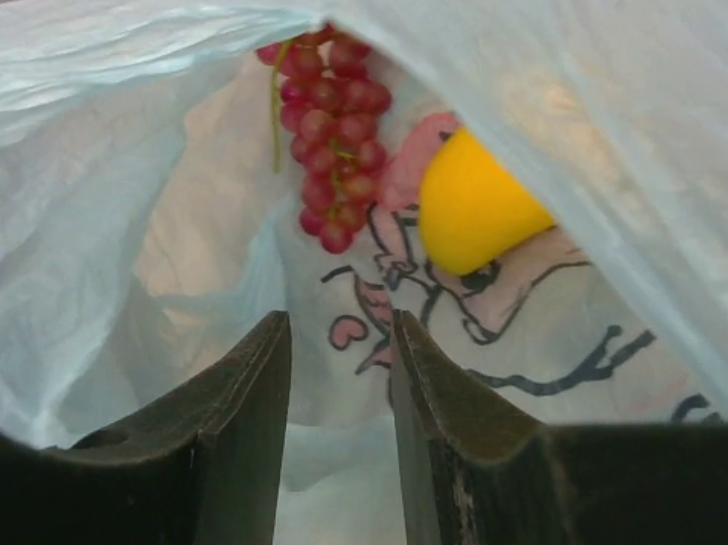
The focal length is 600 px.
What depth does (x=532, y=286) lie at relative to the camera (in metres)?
0.296

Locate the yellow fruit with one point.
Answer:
(474, 201)

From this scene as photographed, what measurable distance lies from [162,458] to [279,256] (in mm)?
294

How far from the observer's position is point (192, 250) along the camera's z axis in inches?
14.94

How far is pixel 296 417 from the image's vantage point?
32.6cm

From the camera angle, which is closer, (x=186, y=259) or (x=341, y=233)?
(x=341, y=233)

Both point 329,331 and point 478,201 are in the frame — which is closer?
point 478,201

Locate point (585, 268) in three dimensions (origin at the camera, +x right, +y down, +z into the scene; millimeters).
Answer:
(106, -2, 286)

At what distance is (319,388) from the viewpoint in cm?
33.1

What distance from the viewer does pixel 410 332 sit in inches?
4.97

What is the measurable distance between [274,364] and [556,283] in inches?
8.15

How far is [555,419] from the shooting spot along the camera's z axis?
27.5cm

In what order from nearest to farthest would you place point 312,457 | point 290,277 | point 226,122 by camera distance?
point 312,457
point 290,277
point 226,122

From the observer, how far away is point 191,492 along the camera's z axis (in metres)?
0.061

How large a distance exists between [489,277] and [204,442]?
9.72 inches

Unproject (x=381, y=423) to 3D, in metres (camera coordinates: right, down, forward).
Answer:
(0.009, 0.077, 0.309)

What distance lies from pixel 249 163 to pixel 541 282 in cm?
19.2

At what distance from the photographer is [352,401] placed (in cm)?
32.3
